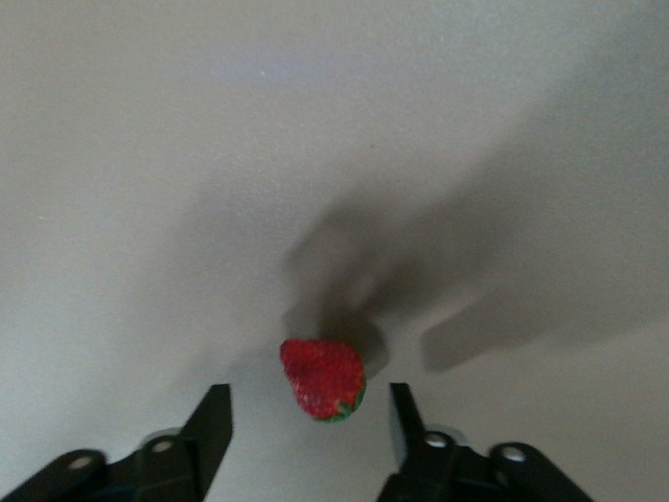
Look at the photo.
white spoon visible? No
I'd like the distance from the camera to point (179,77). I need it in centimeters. 14.1
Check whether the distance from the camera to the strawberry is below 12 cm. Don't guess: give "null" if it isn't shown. No
